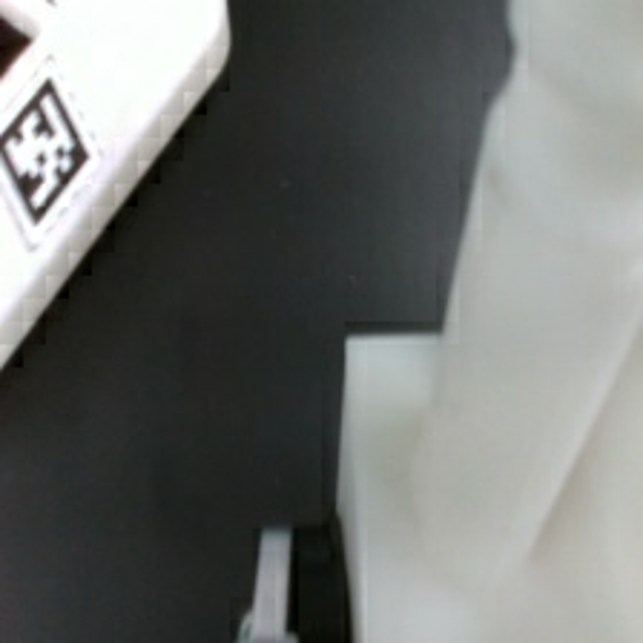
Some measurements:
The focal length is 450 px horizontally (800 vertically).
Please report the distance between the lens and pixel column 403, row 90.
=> About 17.3cm from the camera.
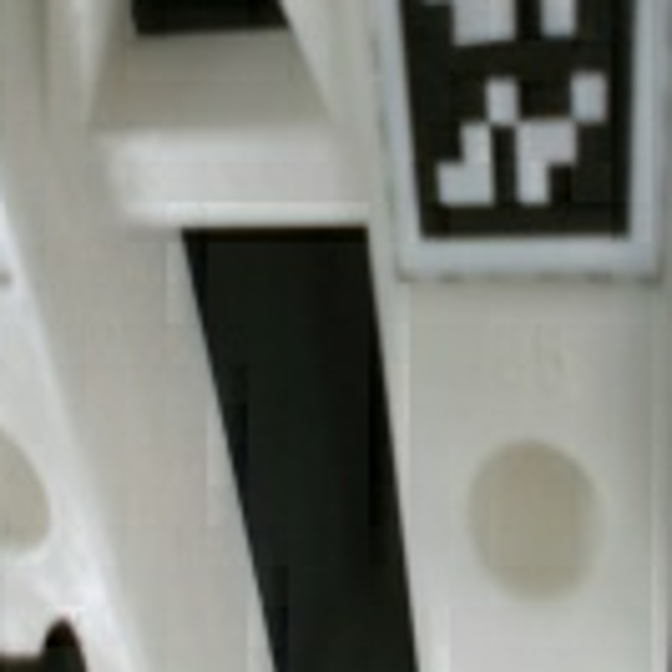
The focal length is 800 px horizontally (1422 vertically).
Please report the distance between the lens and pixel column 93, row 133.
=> About 9.4cm from the camera.
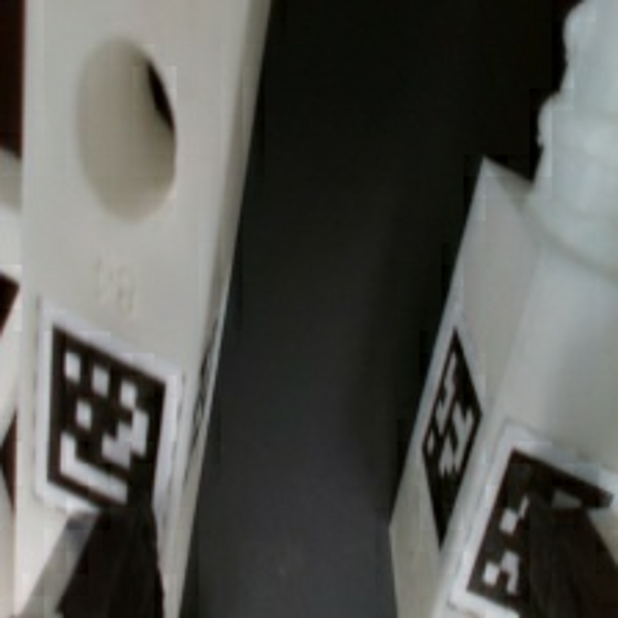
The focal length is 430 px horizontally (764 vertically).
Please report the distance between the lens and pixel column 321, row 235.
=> About 10.1cm from the camera.
